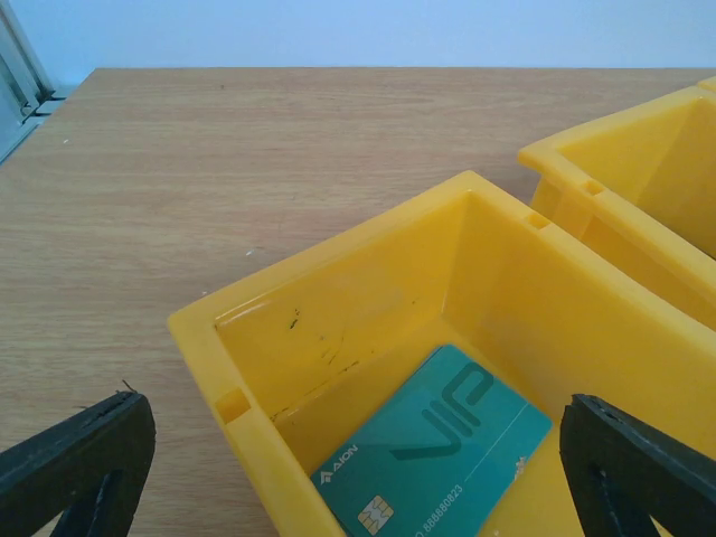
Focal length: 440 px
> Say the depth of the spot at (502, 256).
Roughly 6.2 inches from the viewpoint.
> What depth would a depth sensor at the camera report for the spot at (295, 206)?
It's roughly 10.8 inches from the lens.
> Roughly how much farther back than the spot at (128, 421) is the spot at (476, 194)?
2.9 inches.
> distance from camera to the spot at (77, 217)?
10.5 inches.
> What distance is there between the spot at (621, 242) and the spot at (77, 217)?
Just about 11.3 inches.
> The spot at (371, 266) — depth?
5.9 inches.
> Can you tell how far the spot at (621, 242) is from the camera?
It's 5.8 inches away.
